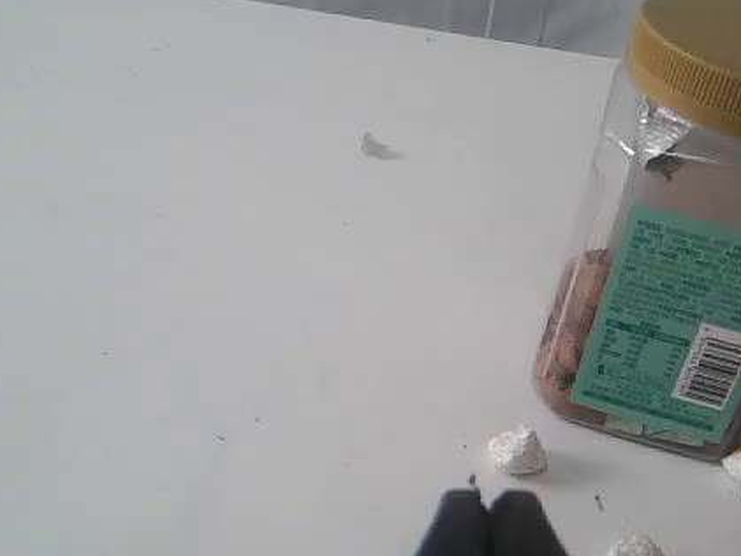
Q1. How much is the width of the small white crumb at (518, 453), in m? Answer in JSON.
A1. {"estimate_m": 0.018}

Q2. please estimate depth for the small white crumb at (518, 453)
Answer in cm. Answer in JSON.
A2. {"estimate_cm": 31.9}

